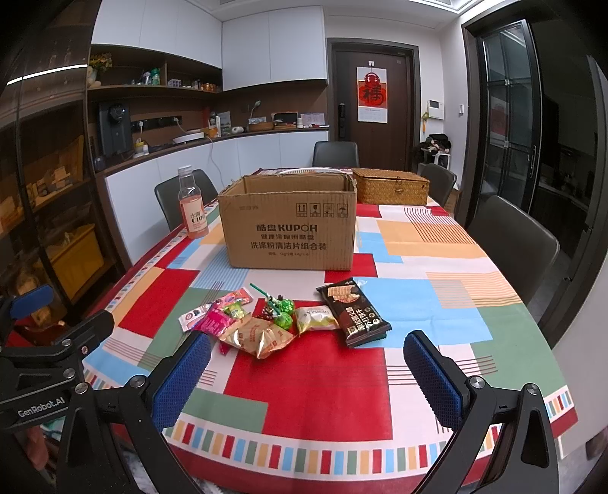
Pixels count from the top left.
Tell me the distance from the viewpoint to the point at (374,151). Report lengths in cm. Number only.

237.1

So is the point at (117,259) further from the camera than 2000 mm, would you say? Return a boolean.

False

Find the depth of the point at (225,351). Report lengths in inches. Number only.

11.0

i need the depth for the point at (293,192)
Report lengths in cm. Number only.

34.7

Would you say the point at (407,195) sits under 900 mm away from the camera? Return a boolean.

True

